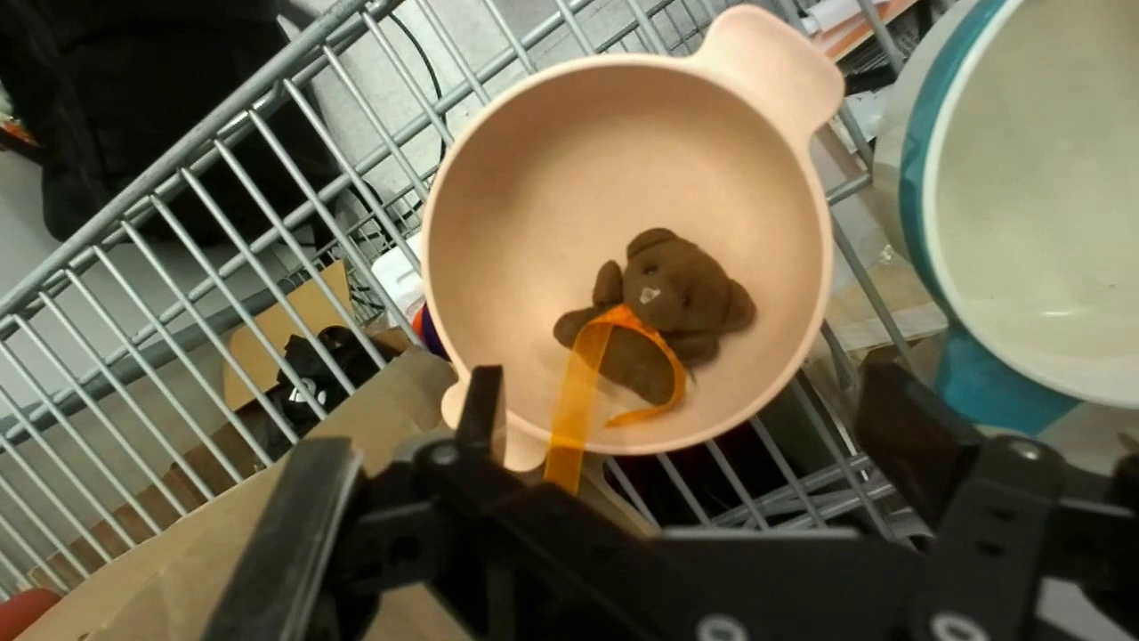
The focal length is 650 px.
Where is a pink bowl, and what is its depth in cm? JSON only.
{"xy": [524, 179], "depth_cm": 21.1}
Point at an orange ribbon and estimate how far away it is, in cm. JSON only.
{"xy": [578, 383], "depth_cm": 21.0}
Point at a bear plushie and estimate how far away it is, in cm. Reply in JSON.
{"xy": [679, 298], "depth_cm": 20.2}
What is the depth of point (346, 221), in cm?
97.6
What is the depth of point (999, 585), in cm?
7.5
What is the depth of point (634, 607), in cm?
7.2
